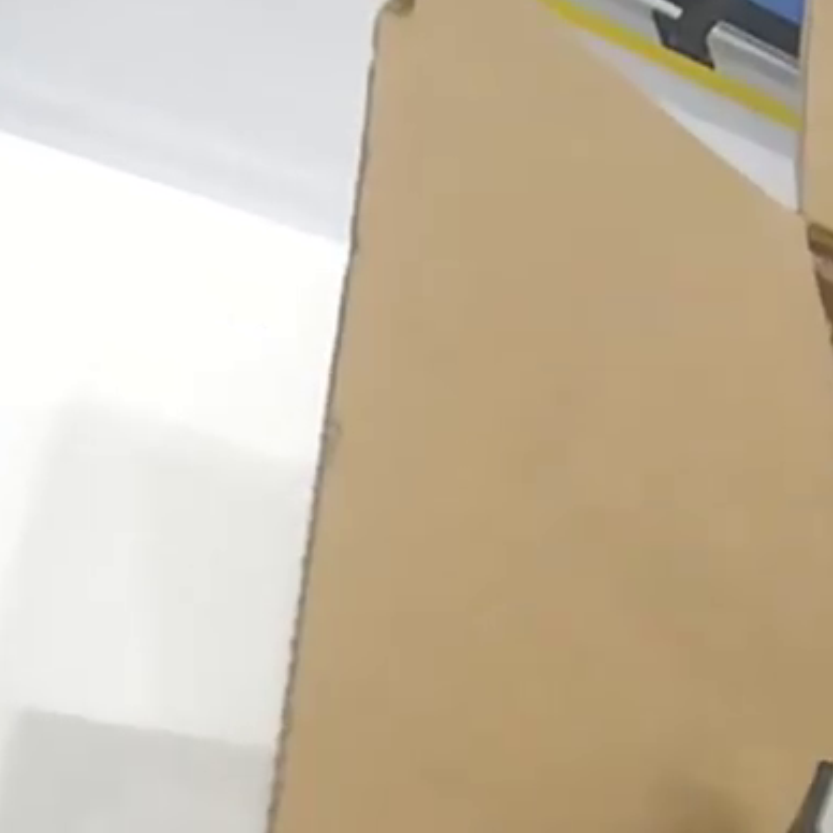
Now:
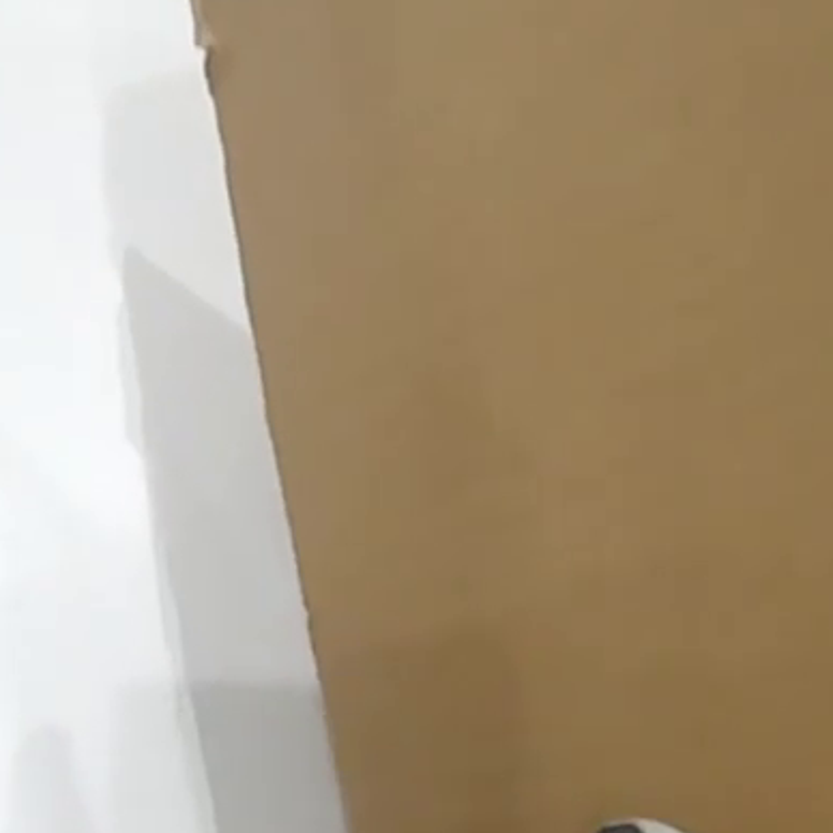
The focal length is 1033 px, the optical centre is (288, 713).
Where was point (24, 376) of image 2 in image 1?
[160, 737]
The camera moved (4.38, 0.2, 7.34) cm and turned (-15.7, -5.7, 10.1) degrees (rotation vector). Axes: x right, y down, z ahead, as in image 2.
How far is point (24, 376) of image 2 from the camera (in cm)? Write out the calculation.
Match in image 1: (160, 737)
Lens distortion: small
Corrected for the turn = (160, 737) rotated by (15.7, 5.7, -10.1) degrees = (242, 464)
Shift in x = 242 - 24 = 218 px
Pixels from centre = 242 - 288 = -46 px
Depth = (focal length * move right - pixels from centre * move ahead) / shift = (1033 * 4.38 - (-46) * 7.34) / 218 = (4524.54 - (-337.64)) / 218 = 4862.18 / 218 = 22.3 cm
